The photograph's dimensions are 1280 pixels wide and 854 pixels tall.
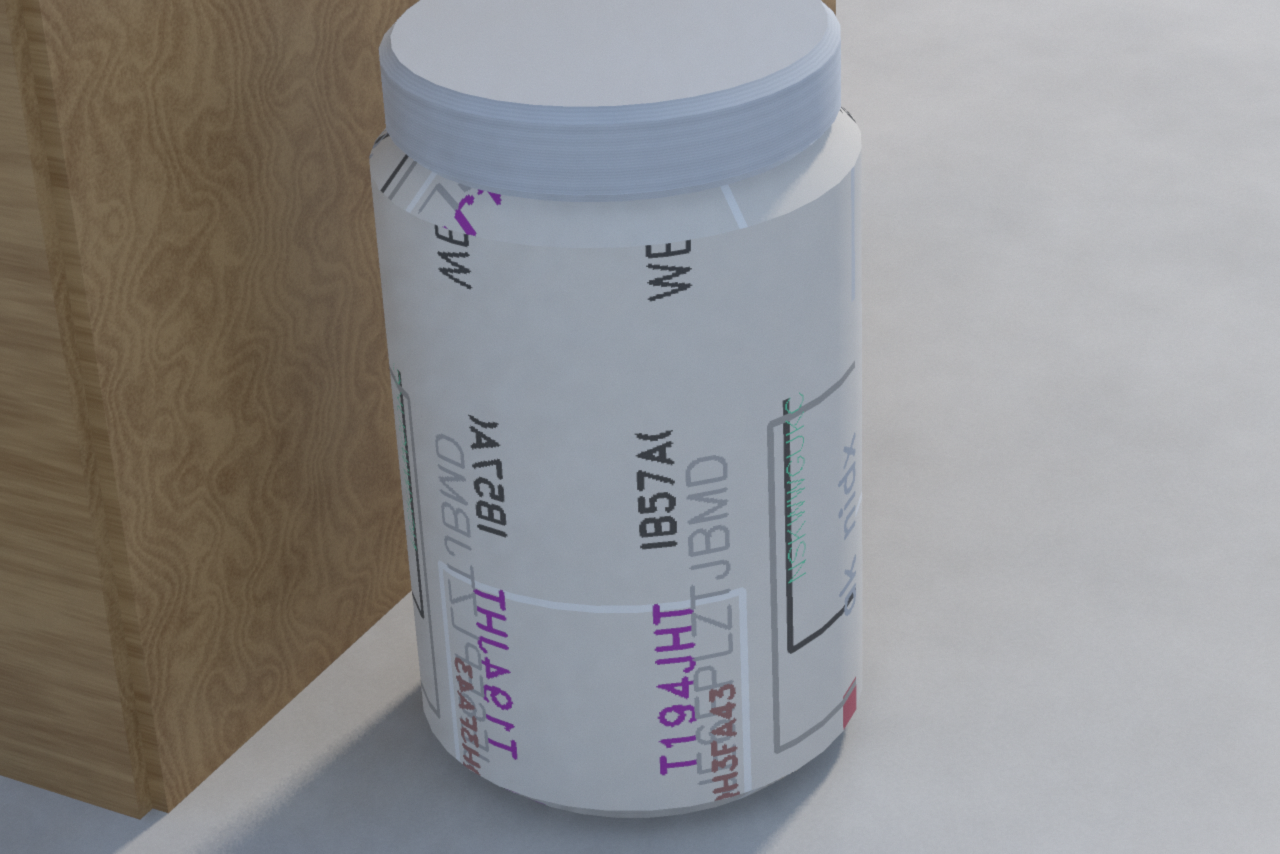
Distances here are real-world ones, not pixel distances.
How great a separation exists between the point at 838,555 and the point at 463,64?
0.336 ft

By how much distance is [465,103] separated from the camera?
0.384m

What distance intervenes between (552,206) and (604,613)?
0.223 ft

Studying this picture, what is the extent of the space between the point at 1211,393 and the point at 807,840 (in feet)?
0.580

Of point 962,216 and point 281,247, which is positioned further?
point 962,216

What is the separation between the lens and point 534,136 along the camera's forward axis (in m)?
0.380

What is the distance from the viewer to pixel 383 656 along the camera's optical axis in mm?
486

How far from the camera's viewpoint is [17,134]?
0.386 m

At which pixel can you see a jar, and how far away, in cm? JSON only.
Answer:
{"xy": [626, 389], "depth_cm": 39.4}

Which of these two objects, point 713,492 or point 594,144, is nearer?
point 594,144

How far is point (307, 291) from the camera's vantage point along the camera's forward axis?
453mm

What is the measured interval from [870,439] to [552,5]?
16.3 cm

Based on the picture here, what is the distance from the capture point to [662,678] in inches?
16.51

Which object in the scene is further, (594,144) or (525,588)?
(525,588)

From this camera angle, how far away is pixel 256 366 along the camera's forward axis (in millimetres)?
444

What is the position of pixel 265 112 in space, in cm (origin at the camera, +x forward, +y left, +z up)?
(43.2, 6.2, 5.2)

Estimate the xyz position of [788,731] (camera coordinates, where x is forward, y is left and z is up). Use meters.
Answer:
(0.435, -0.025, -0.050)

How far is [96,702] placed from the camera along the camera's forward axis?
0.437 metres
